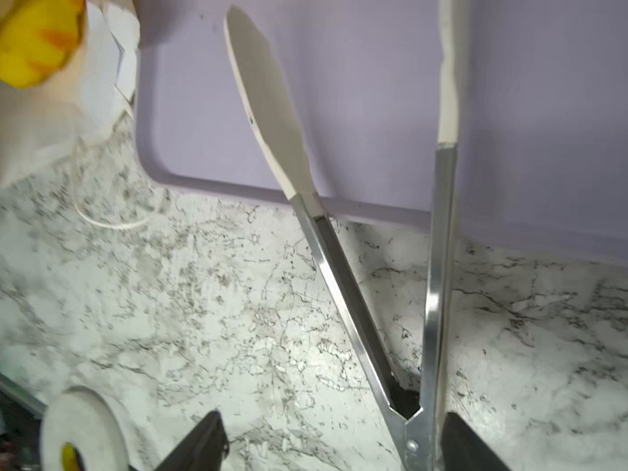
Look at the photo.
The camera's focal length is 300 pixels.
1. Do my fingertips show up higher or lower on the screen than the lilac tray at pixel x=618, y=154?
lower
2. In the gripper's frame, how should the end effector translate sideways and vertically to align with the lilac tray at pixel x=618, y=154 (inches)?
right 4.5 inches, up 2.7 inches
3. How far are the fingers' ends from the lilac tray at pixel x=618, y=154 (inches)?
roughly 5.8 inches
